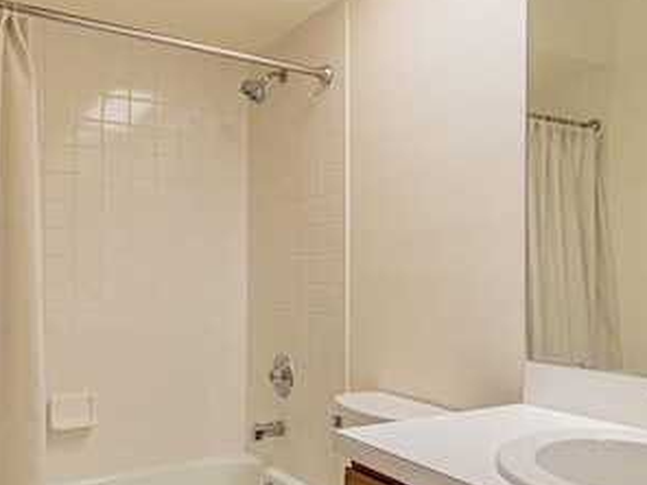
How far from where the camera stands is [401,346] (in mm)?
1823

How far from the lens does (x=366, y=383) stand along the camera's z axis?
1.97 m

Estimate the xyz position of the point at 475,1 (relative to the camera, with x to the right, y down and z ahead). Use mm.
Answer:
(401, -637, 1626)

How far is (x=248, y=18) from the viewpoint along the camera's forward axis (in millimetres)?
2334

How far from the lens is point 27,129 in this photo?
66.4 inches

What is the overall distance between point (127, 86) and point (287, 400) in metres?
1.46

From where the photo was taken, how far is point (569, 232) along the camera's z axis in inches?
55.1

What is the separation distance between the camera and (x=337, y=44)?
85.7 inches

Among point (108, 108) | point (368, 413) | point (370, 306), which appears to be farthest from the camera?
point (108, 108)

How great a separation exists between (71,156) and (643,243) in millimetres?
2020

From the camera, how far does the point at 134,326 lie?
244cm

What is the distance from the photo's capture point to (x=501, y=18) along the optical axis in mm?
1548

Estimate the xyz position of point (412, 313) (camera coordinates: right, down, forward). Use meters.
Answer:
(0.26, 0.22, 1.79)

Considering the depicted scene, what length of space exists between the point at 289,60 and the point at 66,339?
1.44 meters

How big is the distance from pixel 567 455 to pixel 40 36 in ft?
7.56

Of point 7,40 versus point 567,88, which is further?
point 7,40

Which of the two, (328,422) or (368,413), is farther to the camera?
(328,422)

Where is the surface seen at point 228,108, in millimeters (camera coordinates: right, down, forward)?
(-441, -607, 2737)

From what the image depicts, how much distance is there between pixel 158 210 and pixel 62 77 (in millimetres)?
634

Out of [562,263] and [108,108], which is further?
[108,108]

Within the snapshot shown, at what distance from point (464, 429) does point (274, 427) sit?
53.3 inches

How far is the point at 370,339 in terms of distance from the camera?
196cm

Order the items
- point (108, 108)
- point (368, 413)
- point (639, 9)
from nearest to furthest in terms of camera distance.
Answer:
1. point (639, 9)
2. point (368, 413)
3. point (108, 108)
